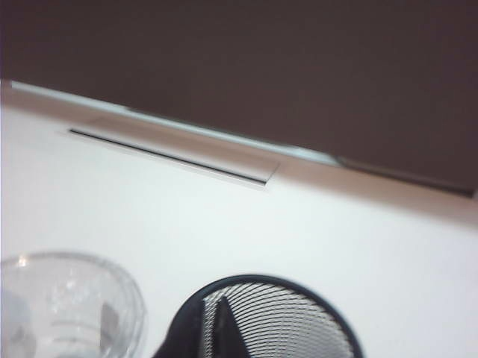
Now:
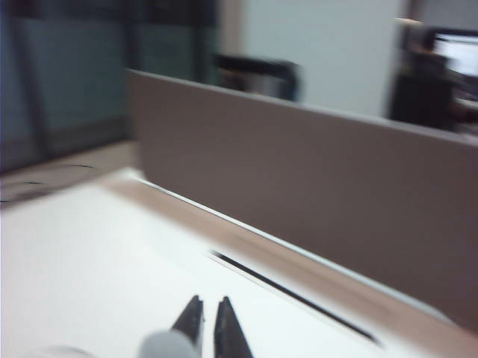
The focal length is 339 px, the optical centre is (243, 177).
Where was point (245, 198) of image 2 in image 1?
[102, 66]
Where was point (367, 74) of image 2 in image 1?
out of view
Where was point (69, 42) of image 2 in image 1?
out of view
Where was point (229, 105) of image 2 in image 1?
out of view
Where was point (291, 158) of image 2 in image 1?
out of view
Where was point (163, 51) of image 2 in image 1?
out of view
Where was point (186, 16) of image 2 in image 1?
out of view
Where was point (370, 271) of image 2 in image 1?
[254, 129]
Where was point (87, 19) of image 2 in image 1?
out of view
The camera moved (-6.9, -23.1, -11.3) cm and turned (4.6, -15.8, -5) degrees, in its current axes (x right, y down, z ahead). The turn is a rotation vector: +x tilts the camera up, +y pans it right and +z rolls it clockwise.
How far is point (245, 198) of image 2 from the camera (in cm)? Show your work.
Same point in image 1: (102, 66)
Lens distortion: small
With the camera's turn undone = (102, 66) rotated by (-4.6, 15.8, 5) degrees = (212, 95)
Parallax in y = 95 - 198 = -103 px
Pixels from centre = 95 - 177 = -82 px
Depth = (focal length · move down - pixels from centre · move ahead) / parallax = (339 · (-23.1) - (-82) · (-11.3)) / (-103) = (-7830.9 - 926.6) / (-103) = -8757.5 / (-103) = 85.0 cm
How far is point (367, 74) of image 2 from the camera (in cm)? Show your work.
Same point in image 1: out of view, so can't triangulate
Depth ≈ 184.5 cm
